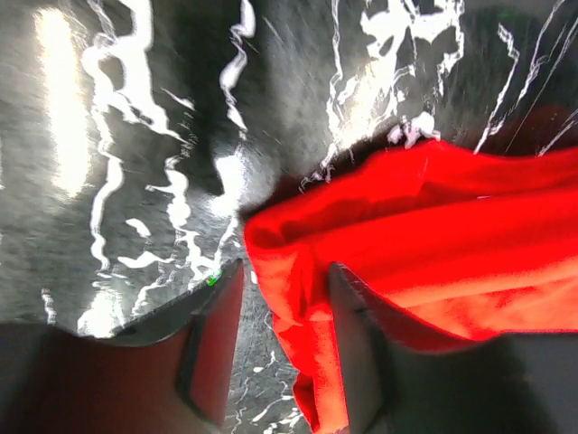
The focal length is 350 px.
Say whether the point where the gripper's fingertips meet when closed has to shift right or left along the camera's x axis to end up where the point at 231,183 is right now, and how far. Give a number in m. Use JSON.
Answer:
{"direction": "left", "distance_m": 0.025}

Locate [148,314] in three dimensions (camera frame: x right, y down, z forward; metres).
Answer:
(-0.079, 0.052, 0.196)

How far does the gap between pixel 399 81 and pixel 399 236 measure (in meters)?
0.069

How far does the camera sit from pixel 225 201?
0.166m

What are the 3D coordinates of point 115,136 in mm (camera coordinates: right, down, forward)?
(-68, -33, 136)

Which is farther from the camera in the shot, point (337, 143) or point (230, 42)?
point (337, 143)

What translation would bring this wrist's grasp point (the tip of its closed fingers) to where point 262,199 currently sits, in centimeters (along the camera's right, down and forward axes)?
(-1.2, -2.9, 2.2)

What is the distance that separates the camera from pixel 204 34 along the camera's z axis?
0.124m

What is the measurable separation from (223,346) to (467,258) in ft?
0.378

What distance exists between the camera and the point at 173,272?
0.183 m

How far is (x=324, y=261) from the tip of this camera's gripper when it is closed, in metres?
0.021

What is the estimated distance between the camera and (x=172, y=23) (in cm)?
11.9

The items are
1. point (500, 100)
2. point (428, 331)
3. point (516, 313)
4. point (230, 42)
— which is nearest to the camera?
point (428, 331)

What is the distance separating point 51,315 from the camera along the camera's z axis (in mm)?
178

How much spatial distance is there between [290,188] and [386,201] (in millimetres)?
47

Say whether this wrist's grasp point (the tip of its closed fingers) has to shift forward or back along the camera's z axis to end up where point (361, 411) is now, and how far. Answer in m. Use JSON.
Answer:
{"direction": "back", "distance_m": 0.069}

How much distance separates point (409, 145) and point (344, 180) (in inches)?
1.59

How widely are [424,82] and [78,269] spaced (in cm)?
18.3

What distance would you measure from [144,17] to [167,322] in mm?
100

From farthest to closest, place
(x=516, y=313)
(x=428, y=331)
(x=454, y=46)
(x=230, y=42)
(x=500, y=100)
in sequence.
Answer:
1. (x=516, y=313)
2. (x=500, y=100)
3. (x=454, y=46)
4. (x=230, y=42)
5. (x=428, y=331)

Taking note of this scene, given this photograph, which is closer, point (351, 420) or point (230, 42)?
point (351, 420)

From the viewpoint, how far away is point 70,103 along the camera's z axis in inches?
4.92

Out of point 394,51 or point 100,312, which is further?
point 100,312

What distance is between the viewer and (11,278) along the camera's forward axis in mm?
160

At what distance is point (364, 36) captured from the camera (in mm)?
138

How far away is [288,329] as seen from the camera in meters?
0.220

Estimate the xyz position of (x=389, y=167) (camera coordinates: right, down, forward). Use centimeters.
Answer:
(4.6, -2.4, 16.4)
